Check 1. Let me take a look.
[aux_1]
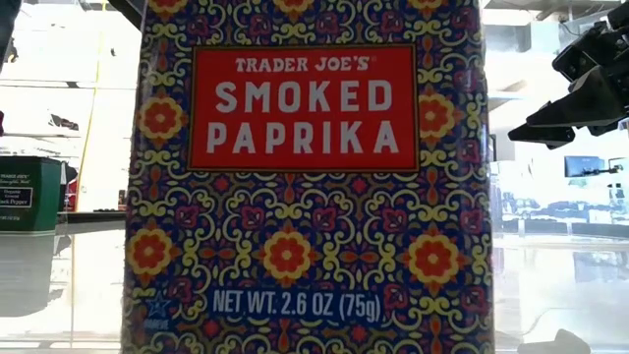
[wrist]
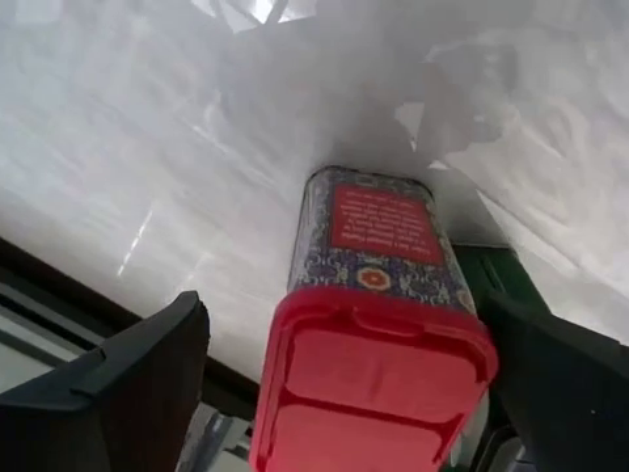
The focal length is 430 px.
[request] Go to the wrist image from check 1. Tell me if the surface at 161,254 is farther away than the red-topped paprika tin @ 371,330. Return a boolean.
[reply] true
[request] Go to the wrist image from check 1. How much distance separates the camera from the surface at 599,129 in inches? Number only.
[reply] 5.4
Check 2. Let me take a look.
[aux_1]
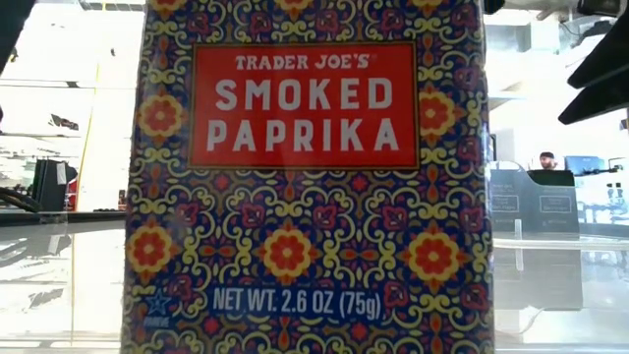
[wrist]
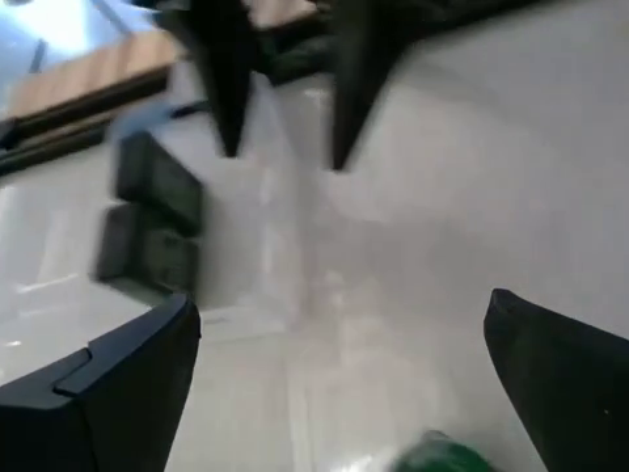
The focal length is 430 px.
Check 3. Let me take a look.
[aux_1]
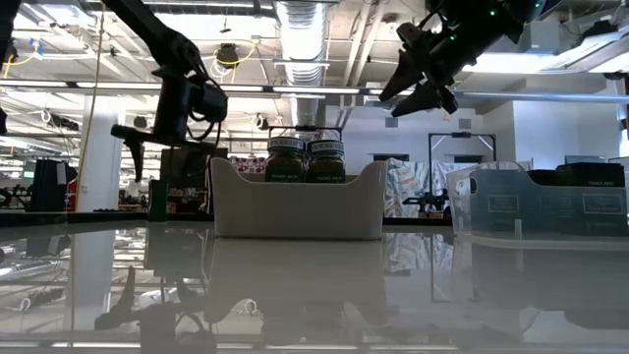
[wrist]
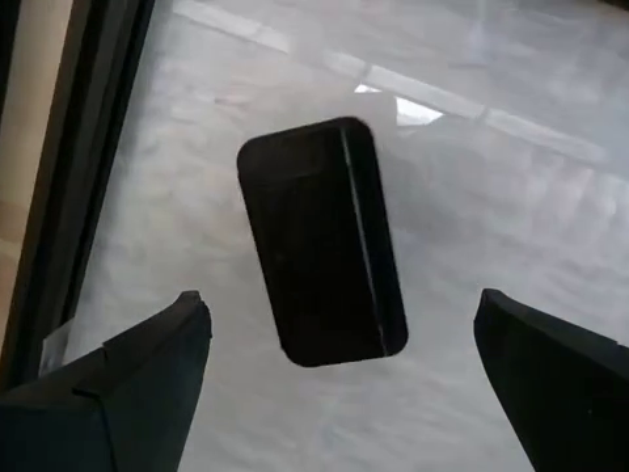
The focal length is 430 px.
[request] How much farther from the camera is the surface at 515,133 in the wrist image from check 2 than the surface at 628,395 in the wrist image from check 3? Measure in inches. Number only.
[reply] 10.1
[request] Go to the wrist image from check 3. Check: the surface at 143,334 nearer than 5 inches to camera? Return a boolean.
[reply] true
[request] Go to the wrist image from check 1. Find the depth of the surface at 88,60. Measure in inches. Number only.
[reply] 5.5
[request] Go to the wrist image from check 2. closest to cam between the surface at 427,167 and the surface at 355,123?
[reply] surface at 355,123
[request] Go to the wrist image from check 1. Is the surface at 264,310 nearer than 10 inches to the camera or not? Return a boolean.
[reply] true
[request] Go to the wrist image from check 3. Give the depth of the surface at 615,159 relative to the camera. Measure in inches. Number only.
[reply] 6.5
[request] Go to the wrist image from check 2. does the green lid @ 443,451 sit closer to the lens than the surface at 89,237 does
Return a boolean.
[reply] true
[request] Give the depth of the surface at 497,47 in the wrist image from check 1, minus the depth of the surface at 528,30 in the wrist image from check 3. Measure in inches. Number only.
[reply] -1.2
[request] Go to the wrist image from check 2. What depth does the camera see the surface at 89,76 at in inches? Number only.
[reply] 21.6
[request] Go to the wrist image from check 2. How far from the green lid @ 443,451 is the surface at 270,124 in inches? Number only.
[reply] 12.0
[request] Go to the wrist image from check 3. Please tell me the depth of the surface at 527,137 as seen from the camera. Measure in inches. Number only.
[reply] 6.6
